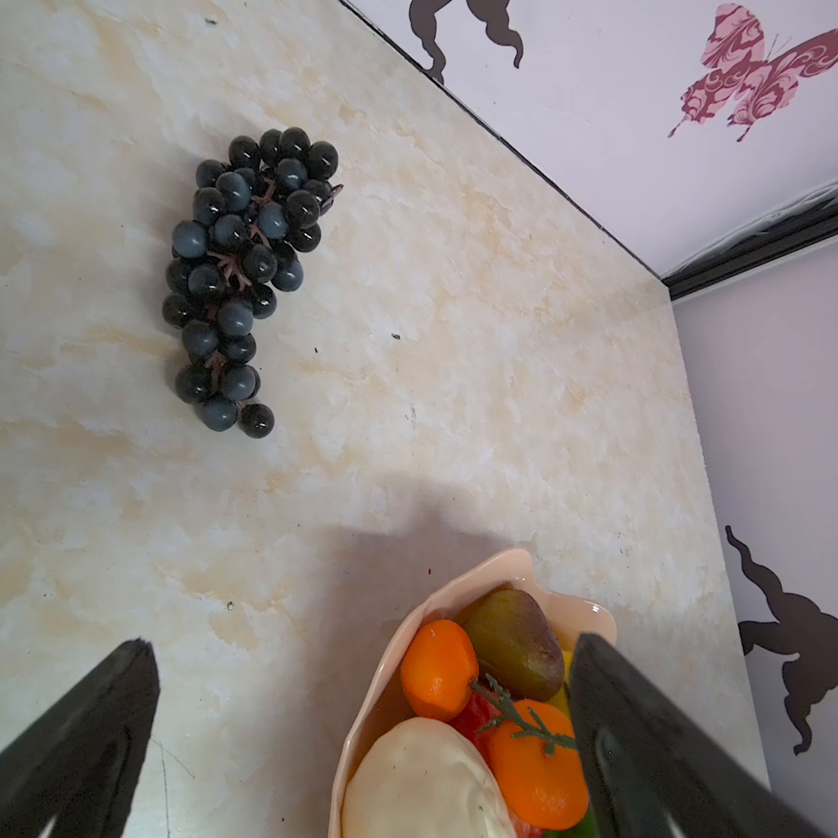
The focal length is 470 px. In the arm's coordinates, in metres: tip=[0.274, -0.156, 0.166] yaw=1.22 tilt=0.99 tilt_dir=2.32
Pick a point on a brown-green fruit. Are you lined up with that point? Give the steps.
Brown-green fruit: pixel (515, 644)
Spot straight below the gripper: (155, 630)
Gap right in the picture ≈ 0.166 m
Gap up in the picture ≈ -0.009 m
Picture right, in the arm's axes = (cos(yaw), sin(yaw)) = (cos(1.22), sin(1.22)) = (0.344, 0.939)
Picture up, in the arm's axes = (-sin(yaw), cos(yaw)) = (-0.939, 0.344)
Move = gap right · picture right + gap up · picture up = 0.166 · (0.344, 0.939) + (-0.009) · (-0.939, 0.344) = (0.066, 0.153) m
Goal = tip + move = (0.274, -0.156) + (0.066, 0.153) = (0.340, -0.003) m
Length of the move = √(0.066² + 0.153²) = 0.167 m
Lined up (within 0.02 m)? 0.167 ≥ 0.02, so no
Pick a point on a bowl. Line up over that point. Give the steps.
Bowl: pixel (576, 615)
Spot straight below the gripper: (155, 630)
Gap right in the picture ≈ 0.245 m
Gap up in the picture ≈ 0.002 m
Picture right, in the arm's axes = (cos(yaw), sin(yaw)) = (cos(1.22), sin(1.22)) = (0.344, 0.939)
Picture up, in the arm's axes = (-sin(yaw), cos(yaw)) = (-0.939, 0.344)
Move = gap right · picture right + gap up · picture up = 0.245 · (0.344, 0.939) + 0.002 · (-0.939, 0.344) = (0.082, 0.231) m
Goal = tip + move = (0.274, -0.156) + (0.082, 0.231) = (0.356, 0.075) m
Length of the move = √(0.082² + 0.231²) = 0.245 m
Lined up to begin with (within 0.02 m)? 0.245 ≥ 0.02, so no
